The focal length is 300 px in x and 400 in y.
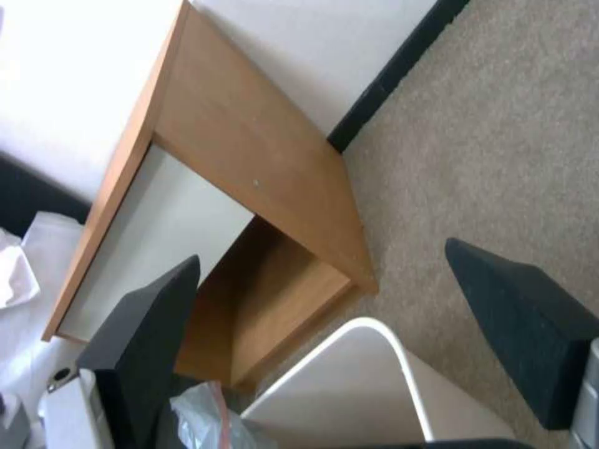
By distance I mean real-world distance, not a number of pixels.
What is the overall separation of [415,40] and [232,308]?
25.85 inches

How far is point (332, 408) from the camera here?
1.091ft

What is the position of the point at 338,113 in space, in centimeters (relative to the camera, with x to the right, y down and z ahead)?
(9.2, -20.4, 74.3)

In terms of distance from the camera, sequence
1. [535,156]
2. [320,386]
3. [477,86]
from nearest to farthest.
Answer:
[320,386], [535,156], [477,86]

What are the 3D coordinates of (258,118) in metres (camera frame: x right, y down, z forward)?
(-0.074, -0.140, 0.534)

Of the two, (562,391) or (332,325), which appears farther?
(332,325)

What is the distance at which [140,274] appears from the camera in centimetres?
45.2

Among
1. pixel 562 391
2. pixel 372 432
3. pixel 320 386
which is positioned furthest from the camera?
pixel 372 432

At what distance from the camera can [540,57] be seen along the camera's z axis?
1.608 ft

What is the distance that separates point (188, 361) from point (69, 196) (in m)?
0.437

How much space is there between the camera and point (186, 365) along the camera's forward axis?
0.648 metres

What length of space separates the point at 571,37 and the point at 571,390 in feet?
1.905

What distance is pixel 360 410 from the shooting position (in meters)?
0.352

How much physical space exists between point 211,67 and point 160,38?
174 millimetres

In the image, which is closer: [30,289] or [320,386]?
[320,386]

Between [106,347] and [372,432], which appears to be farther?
[372,432]

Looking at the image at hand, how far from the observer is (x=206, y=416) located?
29.6cm

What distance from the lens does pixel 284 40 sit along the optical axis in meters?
0.627

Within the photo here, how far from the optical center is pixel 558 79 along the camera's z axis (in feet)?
1.509

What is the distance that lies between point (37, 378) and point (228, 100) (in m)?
0.481

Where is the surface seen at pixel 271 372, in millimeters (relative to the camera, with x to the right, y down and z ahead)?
(-71, 262, 717)

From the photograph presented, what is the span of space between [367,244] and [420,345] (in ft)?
0.632

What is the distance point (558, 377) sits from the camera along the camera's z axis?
0.072 m
